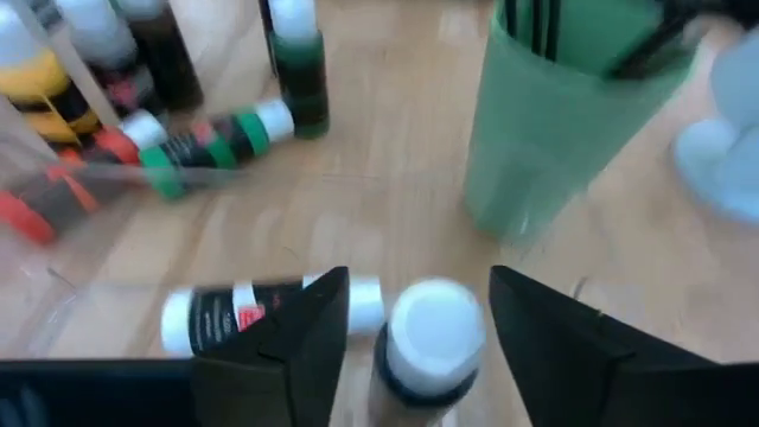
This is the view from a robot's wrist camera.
To move the view from the green cup over to the white cap at [273, 112], should the frame pan right or left? left
After a horizontal flip of this frame, like a selfie preview, where would the green cup appear: right or left? left
